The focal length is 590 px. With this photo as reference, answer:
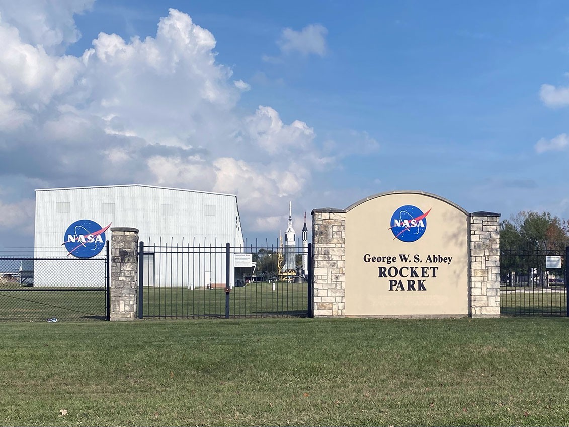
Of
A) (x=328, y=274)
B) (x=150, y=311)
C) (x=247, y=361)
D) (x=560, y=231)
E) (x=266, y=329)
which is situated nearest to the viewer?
(x=247, y=361)

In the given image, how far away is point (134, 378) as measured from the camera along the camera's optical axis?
8591 mm

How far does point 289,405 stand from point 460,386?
2.62 metres

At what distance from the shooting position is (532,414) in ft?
22.3

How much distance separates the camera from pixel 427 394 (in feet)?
25.4

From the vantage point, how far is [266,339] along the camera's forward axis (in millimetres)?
11569

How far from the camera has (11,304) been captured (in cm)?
2353

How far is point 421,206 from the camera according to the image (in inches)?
644

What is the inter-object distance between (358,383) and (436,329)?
18.2 feet

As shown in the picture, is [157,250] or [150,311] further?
[157,250]

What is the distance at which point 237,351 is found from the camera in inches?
404

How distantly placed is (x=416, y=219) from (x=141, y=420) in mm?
11374

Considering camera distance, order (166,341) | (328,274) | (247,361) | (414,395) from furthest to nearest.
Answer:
(328,274)
(166,341)
(247,361)
(414,395)

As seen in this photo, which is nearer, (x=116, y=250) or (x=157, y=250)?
(x=116, y=250)

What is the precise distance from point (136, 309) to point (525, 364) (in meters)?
10.1

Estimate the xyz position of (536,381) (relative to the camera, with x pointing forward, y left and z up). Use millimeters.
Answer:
(8533, -3634, -2432)

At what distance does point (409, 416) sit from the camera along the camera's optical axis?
671 cm

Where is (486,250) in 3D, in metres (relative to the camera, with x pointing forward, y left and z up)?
(16.37, -5.61, -1.03)

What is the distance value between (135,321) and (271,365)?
7.20m

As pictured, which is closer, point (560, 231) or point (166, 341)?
point (166, 341)

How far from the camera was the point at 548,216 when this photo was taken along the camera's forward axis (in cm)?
5862

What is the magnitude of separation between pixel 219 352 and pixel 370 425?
4309 millimetres

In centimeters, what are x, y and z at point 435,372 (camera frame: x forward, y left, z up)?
(900, -230, -243)
